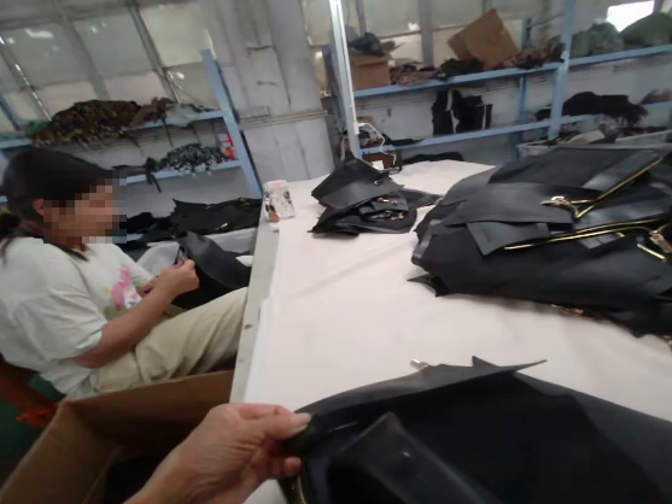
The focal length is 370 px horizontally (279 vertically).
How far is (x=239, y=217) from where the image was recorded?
2.157 m

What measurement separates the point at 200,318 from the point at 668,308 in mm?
827

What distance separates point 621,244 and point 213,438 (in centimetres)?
58.8

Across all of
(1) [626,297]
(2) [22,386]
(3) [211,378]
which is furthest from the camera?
(2) [22,386]

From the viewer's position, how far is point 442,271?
2.142 feet

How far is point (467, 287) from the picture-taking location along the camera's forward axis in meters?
0.626

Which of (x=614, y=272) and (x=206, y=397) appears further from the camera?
(x=206, y=397)

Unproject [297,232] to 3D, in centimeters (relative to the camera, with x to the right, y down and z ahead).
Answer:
(-12.2, -7.9, 119.7)

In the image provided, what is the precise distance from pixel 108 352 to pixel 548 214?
37.34 inches

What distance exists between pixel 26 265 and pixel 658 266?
1067mm

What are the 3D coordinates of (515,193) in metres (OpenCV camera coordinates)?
(0.332, -0.139, 0.708)

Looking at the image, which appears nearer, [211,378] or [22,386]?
[211,378]

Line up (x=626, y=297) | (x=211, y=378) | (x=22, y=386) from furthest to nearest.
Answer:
(x=22, y=386)
(x=211, y=378)
(x=626, y=297)

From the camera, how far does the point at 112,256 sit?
3.436 ft

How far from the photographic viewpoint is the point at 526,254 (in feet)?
1.922

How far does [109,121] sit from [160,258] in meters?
2.416

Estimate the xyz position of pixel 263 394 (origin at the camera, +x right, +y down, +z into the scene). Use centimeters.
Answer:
(-9.0, 23.4, 44.4)

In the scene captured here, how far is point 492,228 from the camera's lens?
65.8cm

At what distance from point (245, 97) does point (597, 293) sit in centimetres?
368.1

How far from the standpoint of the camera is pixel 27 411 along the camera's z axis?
95.0 cm

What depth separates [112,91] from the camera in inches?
147.72

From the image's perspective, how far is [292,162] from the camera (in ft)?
12.070
